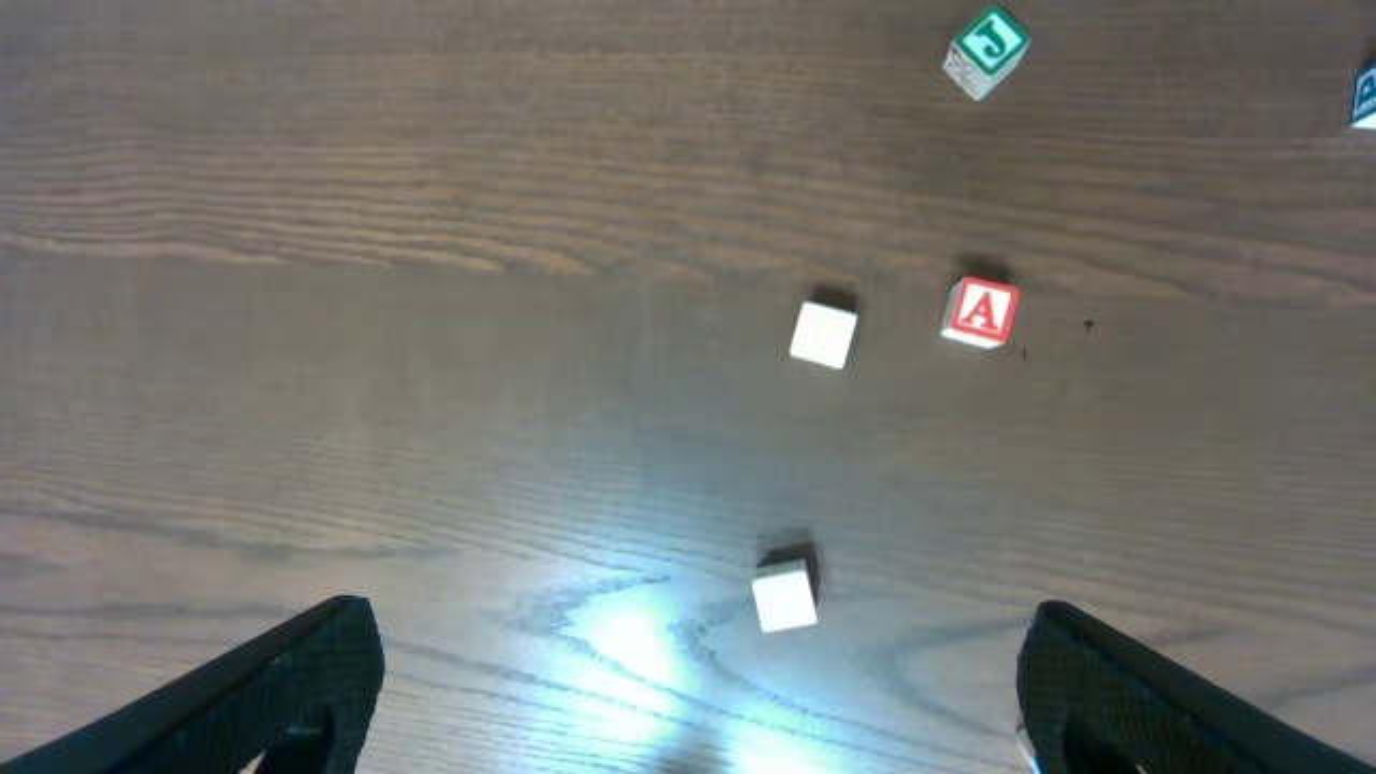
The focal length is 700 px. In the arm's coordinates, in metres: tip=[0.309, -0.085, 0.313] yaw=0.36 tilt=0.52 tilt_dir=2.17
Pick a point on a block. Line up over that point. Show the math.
Block: at (981, 302)
Going straight down, the gripper lands at: (763, 472)
Offset right in the picture ≈ 0.116 m
Offset up in the picture ≈ 0.095 m
Picture right, in the arm's axes = (cos(yaw), sin(yaw)) = (cos(0.36), sin(0.36)) = (0.936, 0.352)
Picture up, in the arm's axes = (-sin(yaw), cos(yaw)) = (-0.352, 0.936)
Move = offset right · picture right + offset up · picture up = 0.116 · (0.936, 0.352) + 0.095 · (-0.352, 0.936) = (0.075, 0.130) m
New position = tip + move = (0.309, -0.085) + (0.075, 0.130) = (0.384, 0.045) m
Length of the move = √(0.075² + 0.130²) = 0.150 m
Lined up before the move (within 0.02 m)? 0.150 ≥ 0.02, so no
